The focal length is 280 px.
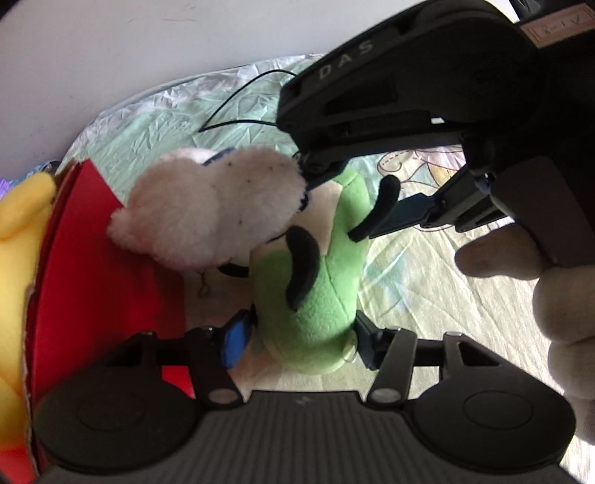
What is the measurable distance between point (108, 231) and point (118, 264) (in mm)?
17

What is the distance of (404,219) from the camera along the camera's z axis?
151 millimetres

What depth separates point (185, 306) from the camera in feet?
0.643

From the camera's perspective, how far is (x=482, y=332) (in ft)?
0.550

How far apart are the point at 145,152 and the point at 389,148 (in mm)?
335

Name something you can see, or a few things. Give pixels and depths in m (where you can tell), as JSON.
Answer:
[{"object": "red container", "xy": [93, 261], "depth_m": 0.096}, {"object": "printed bedsheet", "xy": [409, 283], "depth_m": 0.194}, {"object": "green plush toy", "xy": [316, 283]}, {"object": "white fluffy plush", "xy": [208, 209]}]

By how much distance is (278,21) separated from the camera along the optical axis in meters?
0.344

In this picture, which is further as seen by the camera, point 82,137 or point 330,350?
point 82,137

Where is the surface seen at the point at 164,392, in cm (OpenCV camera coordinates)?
(-3.6, 3.7, 5.7)

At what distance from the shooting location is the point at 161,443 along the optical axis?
1.61 inches

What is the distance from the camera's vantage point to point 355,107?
74mm

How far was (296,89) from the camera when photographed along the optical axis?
0.258 ft

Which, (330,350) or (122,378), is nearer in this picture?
(122,378)

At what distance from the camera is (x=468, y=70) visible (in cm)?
5.0

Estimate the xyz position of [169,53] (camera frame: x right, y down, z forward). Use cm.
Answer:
(-24.1, -33.9, 35.3)

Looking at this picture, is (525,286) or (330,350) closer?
(330,350)

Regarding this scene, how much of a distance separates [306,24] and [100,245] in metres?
0.455

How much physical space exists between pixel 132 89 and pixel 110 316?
0.506 metres
